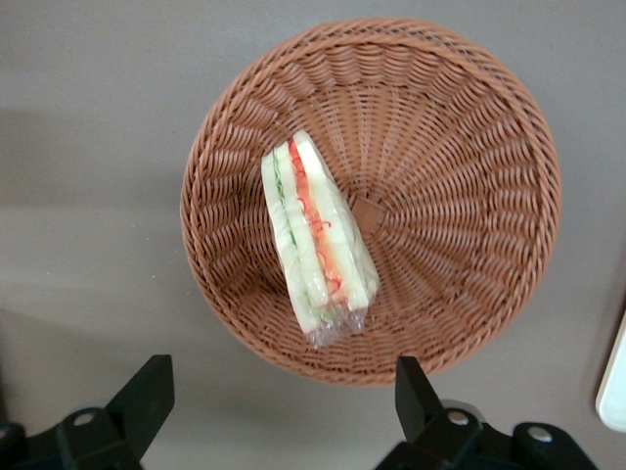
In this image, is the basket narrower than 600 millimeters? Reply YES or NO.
YES.
